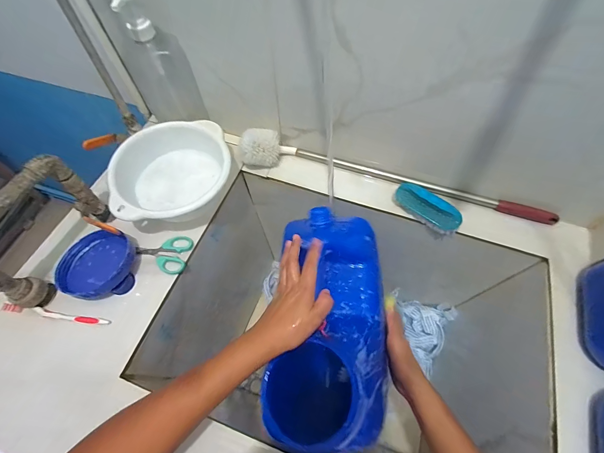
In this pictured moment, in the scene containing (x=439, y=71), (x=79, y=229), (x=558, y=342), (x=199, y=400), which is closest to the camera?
(x=199, y=400)

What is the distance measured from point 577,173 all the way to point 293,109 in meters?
0.501

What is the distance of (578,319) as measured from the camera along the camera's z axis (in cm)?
45.1

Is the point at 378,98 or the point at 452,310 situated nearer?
the point at 378,98

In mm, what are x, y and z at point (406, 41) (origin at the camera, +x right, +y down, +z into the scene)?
(139, -246, 398)

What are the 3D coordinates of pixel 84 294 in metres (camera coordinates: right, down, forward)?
(-0.337, 0.106, 0.456)

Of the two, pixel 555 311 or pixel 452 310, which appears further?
pixel 452 310

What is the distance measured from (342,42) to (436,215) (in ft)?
1.056

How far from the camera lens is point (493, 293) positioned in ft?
2.090

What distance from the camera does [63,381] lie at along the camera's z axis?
0.431 metres

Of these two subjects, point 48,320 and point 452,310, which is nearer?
point 48,320

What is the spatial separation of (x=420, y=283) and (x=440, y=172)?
0.399 metres

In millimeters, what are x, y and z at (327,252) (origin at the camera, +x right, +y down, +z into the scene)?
(37, 38, 430)

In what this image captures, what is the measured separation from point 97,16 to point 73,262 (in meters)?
0.449

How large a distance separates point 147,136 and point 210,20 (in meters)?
0.227

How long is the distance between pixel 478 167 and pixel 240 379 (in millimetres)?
490

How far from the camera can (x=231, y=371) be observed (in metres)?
0.326

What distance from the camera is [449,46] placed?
38.1cm

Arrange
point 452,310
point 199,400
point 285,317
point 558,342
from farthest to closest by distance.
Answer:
1. point 452,310
2. point 558,342
3. point 285,317
4. point 199,400

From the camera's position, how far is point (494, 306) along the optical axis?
631mm

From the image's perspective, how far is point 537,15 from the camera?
0.320 m

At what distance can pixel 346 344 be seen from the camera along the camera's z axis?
1.267ft

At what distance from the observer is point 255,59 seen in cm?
50.5
